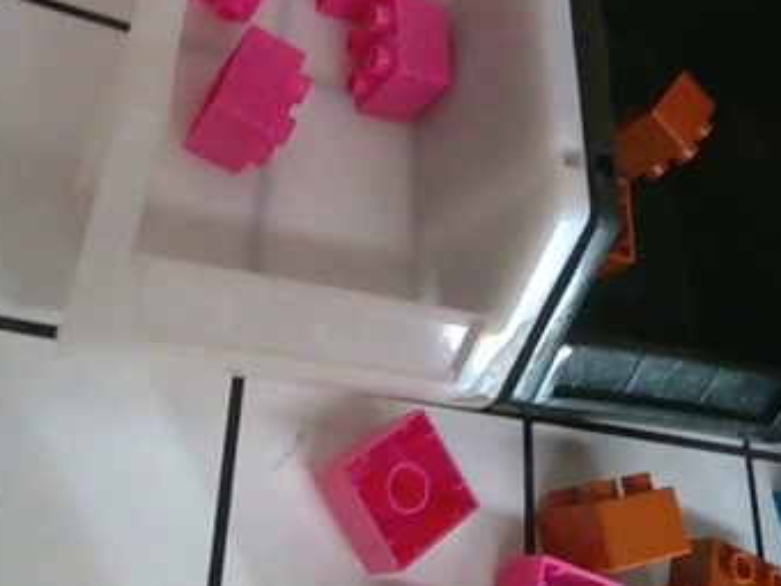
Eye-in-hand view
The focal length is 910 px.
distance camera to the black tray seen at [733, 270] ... 33.6 cm.
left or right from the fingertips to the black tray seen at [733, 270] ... Right.
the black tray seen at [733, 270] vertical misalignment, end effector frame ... 10.6 cm down.
